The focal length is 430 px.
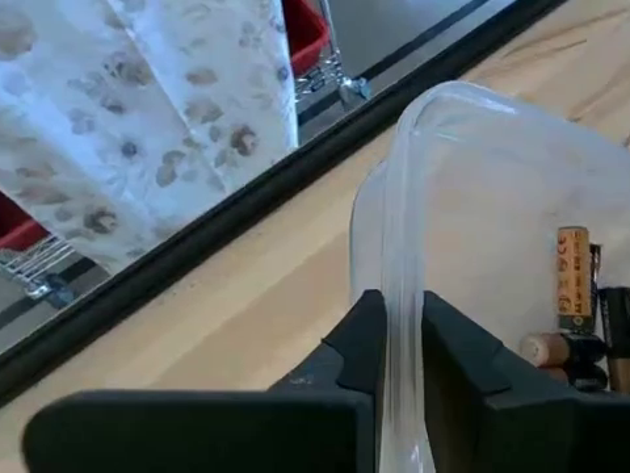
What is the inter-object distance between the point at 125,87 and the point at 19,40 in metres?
0.213

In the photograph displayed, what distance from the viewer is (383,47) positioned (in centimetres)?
163.1

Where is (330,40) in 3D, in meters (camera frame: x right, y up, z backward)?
(0.052, 0.643, -1.394)

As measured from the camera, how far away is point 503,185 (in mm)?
186

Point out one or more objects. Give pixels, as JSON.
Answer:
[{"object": "clear plastic container", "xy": [500, 197]}]

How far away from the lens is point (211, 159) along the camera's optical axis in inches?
50.96

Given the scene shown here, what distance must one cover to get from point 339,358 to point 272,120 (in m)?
1.242

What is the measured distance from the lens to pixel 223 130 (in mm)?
1253

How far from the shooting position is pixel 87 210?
118.8 cm

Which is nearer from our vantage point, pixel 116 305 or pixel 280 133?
pixel 116 305

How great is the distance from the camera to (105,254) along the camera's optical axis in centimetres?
131.2

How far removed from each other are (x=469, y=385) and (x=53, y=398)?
0.950 ft

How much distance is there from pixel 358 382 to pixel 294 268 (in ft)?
0.732

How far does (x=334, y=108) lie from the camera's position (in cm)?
159.6

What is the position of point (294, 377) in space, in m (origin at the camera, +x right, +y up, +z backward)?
(-0.003, -0.022, -0.066)

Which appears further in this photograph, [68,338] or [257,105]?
[257,105]

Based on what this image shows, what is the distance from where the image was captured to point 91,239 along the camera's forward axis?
125.5 cm

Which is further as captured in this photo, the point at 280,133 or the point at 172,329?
the point at 280,133
